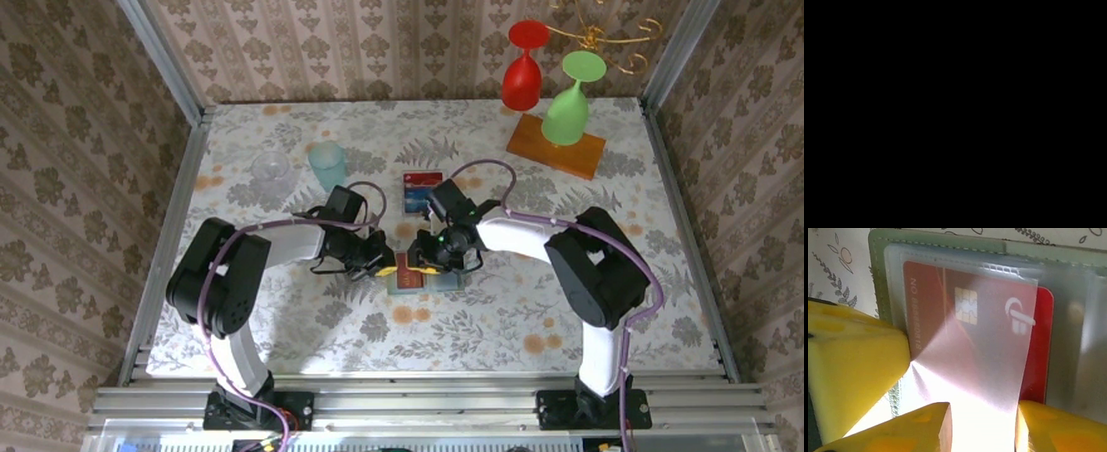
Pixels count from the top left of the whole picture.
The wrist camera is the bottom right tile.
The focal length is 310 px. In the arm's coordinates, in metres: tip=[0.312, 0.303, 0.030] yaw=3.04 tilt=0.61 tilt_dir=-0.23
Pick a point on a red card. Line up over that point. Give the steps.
Red card: at (1040, 347)
Where the gripper would land: (1003, 395)
Gap right in the image ≈ 0.012 m
Gap up in the image ≈ 0.021 m
Image right, in the arm's axes = (cos(yaw), sin(yaw)) = (cos(3.04), sin(3.04)) = (-0.995, 0.101)
Image up, in the arm's axes = (-sin(yaw), cos(yaw)) = (-0.101, -0.995)
Move = gap right * image right + gap up * image up = 0.012 * (-0.995, 0.101) + 0.021 * (-0.101, -0.995) = (-0.014, -0.020) m
Target = tip + move = (0.312, 0.303) + (-0.014, -0.020) = (0.298, 0.283) m
Length of the move = sqrt((-0.014)^2 + (-0.020)^2) = 0.024 m
Lined up to begin with (within 0.02 m)? 0.024 >= 0.02, so no
